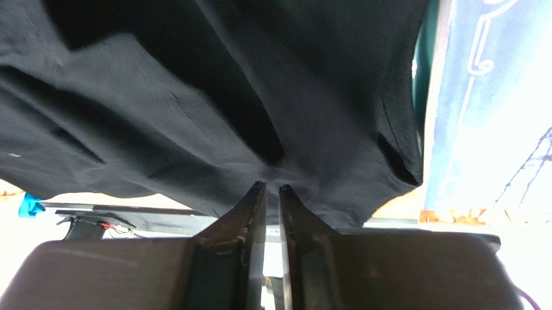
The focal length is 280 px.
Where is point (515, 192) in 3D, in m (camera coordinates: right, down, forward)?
(0.126, 0.020, 0.143)

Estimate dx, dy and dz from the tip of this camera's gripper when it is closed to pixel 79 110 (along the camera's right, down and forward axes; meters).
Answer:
(-0.133, -0.048, 0.042)

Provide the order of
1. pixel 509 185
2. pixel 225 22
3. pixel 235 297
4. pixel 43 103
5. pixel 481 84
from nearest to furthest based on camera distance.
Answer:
pixel 235 297 → pixel 481 84 → pixel 225 22 → pixel 509 185 → pixel 43 103

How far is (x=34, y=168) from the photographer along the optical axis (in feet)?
1.159

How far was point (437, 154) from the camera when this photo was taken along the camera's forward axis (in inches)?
5.12

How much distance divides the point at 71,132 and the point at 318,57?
7.32 inches

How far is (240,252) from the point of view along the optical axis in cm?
6.4

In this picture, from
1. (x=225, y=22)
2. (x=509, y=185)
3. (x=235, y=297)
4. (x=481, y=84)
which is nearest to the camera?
(x=235, y=297)

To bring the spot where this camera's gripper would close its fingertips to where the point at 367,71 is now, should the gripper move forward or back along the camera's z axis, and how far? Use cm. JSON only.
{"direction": "back", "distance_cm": 2.1}

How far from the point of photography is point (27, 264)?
0.033m

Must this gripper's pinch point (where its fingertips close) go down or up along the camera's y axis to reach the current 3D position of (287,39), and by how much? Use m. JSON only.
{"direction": "up", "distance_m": 0.068}

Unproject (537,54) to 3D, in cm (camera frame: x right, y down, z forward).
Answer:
(7.8, -3.0, 8.2)

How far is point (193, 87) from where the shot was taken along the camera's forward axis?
0.493 feet

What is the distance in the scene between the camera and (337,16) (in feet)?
0.363

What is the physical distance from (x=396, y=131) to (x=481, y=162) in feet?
0.136

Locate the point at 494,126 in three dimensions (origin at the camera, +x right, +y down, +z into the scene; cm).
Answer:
(8.8, -1.1, 10.9)

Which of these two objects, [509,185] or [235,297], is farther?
[509,185]

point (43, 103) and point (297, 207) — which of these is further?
point (43, 103)

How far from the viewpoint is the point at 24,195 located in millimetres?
468

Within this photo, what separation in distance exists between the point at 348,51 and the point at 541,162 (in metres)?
0.098

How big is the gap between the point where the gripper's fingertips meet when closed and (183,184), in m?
0.128

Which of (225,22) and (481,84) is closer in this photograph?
(481,84)

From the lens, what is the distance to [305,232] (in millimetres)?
81

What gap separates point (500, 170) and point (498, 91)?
0.183ft

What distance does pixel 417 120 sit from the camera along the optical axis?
14.0cm

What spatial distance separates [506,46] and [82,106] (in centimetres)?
22.9
